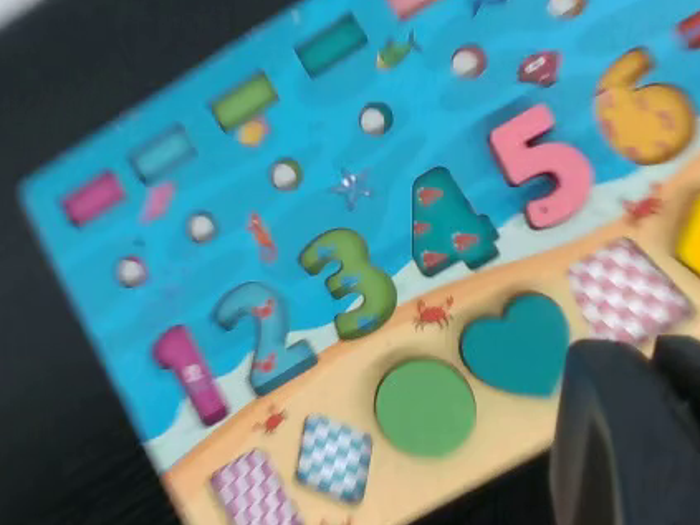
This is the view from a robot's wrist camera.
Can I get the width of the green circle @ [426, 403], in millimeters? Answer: About 34 mm.
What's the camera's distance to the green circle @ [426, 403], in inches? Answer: About 14.1 in.
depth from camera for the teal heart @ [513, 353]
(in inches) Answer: About 14.0 in.
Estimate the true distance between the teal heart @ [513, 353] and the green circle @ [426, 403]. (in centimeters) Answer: About 3.6 cm.
